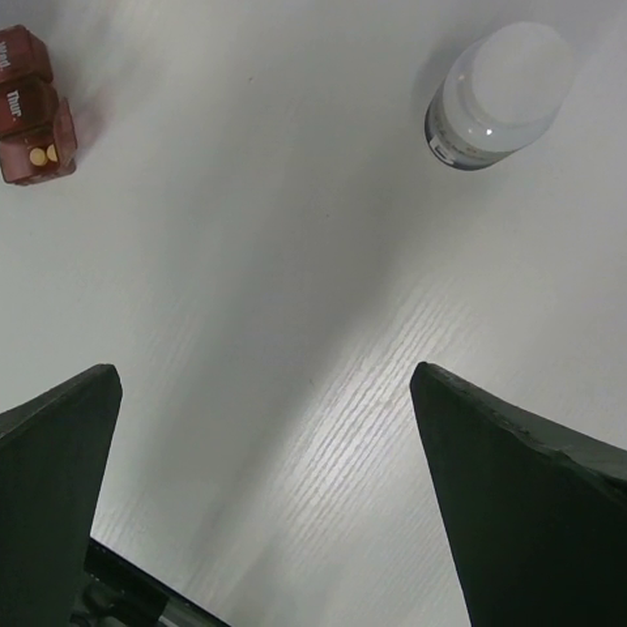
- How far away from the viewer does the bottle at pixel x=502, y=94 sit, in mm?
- I'd estimate 200 mm.
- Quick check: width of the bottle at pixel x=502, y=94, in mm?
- Just about 47 mm.
